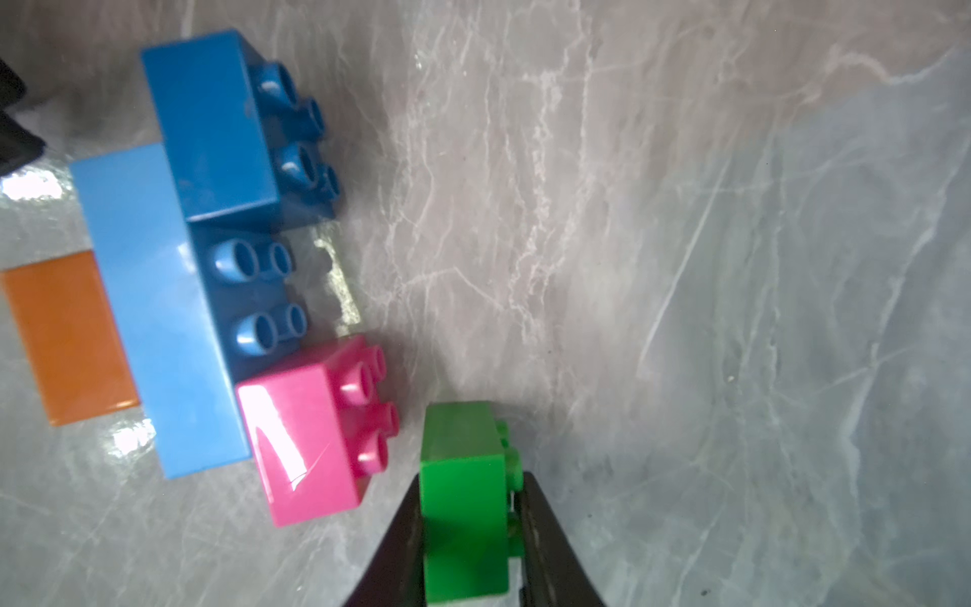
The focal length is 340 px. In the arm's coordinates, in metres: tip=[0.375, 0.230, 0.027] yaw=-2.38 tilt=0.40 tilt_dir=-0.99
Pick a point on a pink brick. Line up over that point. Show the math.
Pink brick: pixel (321, 426)
Where the gripper would land: (477, 490)
Error right in the image ≈ -0.035 m
Error up in the image ≈ 0.025 m
Image right, in the arm's axes = (cos(yaw), sin(yaw)) = (cos(-2.38), sin(-2.38)) = (-0.724, -0.690)
Image up, in the arm's axes = (-sin(yaw), cos(yaw)) = (0.690, -0.724)
Move = error right × image right + error up × image up = -0.035 × (-0.724, -0.690) + 0.025 × (0.690, -0.724) = (0.043, 0.006) m
Goal = tip + move = (0.375, 0.230) + (0.043, 0.006) = (0.418, 0.236) m
Length of the move = √(0.043² + 0.006²) = 0.043 m
Lined up to begin with (within 0.02 m)? 0.043 ≥ 0.02, so no
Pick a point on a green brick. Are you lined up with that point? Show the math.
Green brick: pixel (470, 473)
Where the gripper would land: (477, 490)
Error right in the image ≈ -0.002 m
Error up in the image ≈ 0.015 m
Image right, in the arm's axes = (cos(yaw), sin(yaw)) = (cos(-2.38), sin(-2.38)) = (-0.724, -0.690)
Image up, in the arm's axes = (-sin(yaw), cos(yaw)) = (0.690, -0.724)
Move = error right × image right + error up × image up = -0.002 × (-0.724, -0.690) + 0.015 × (0.690, -0.724) = (0.012, -0.009) m
Goal = tip + move = (0.375, 0.230) + (0.012, -0.009) = (0.387, 0.221) m
Length of the move = √(0.012² + (-0.009)²) = 0.015 m
Lined up (within 0.02 m)? 0.015 < 0.02, so yes
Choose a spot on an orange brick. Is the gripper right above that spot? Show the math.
Orange brick: pixel (92, 361)
Where the gripper would land: (477, 490)
Error right in the image ≈ -0.082 m
Error up in the image ≈ 0.040 m
Image right, in the arm's axes = (cos(yaw), sin(yaw)) = (cos(-2.38), sin(-2.38)) = (-0.724, -0.690)
Image up, in the arm's axes = (-sin(yaw), cos(yaw)) = (0.690, -0.724)
Move = error right × image right + error up × image up = -0.082 × (-0.724, -0.690) + 0.040 × (0.690, -0.724) = (0.087, 0.028) m
Goal = tip + move = (0.375, 0.230) + (0.087, 0.028) = (0.462, 0.258) m
Length of the move = √(0.087² + 0.028²) = 0.091 m
Lined up (within 0.02 m)? 0.091 ≥ 0.02, so no
